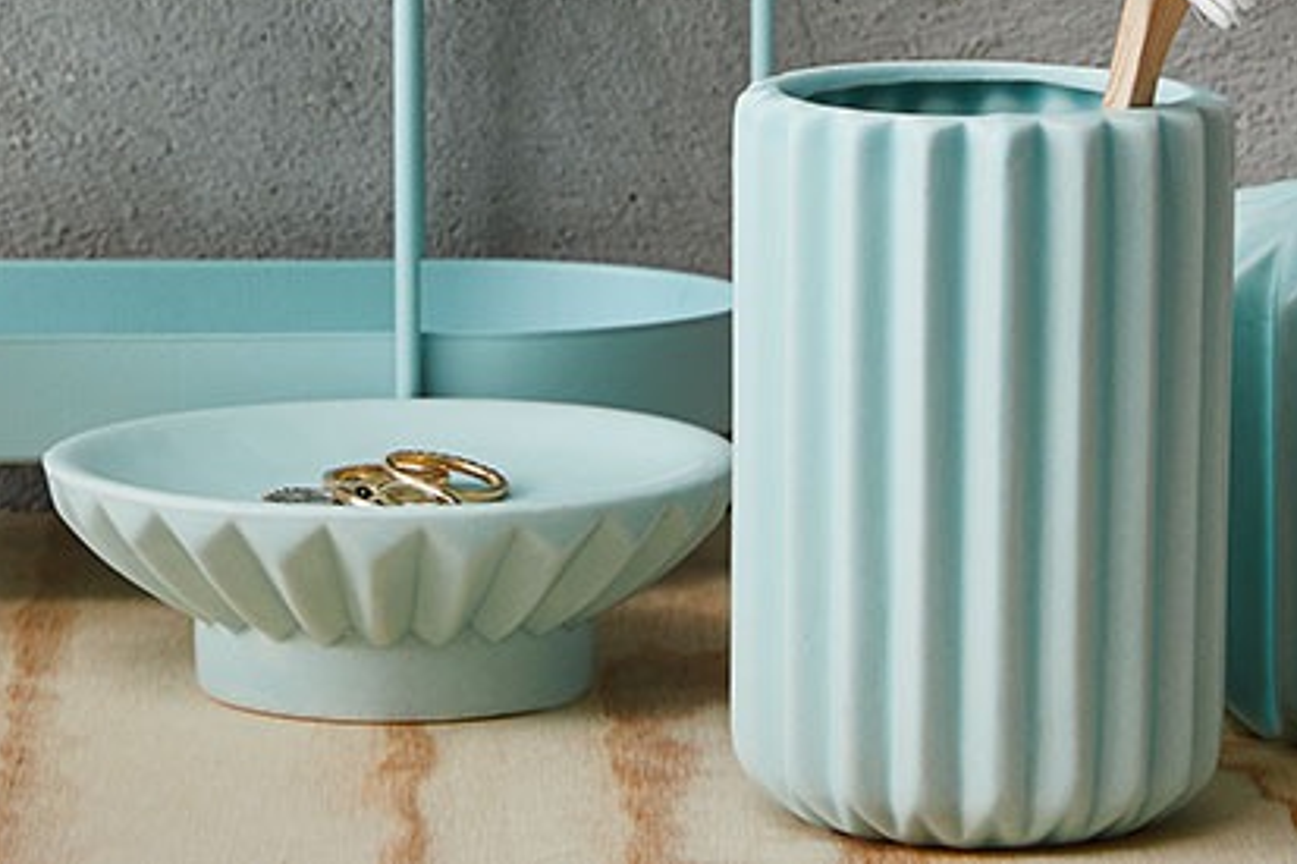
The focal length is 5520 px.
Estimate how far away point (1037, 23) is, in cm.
103.4
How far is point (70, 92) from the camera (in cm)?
103.2
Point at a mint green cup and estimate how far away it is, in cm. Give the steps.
Position in the image: (978, 447)
Edges: (978, 64), (978, 843)
Span in the image = 843 − 64 = 779 px
Actual span ≈ 11.5 cm
Depth = focal length × actual span ÷ span in the image = 5520 × 11.5 ÷ 779 = 81.5 cm
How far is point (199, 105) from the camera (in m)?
1.033
